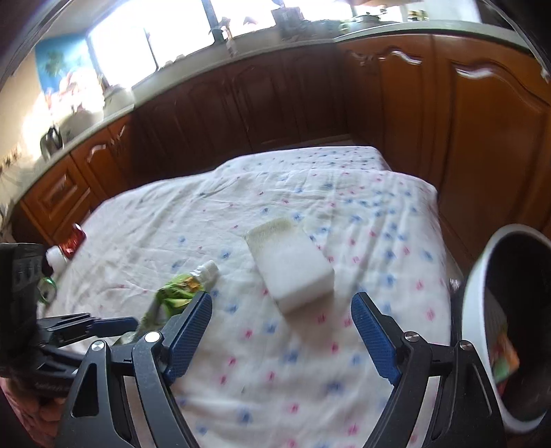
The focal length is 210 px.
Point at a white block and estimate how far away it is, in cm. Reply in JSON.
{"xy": [293, 265], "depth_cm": 15.6}
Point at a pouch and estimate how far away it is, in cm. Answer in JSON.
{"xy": [176, 296], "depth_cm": 17.0}
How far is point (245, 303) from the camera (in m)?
0.177
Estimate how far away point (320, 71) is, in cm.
102.3
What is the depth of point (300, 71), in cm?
102.5
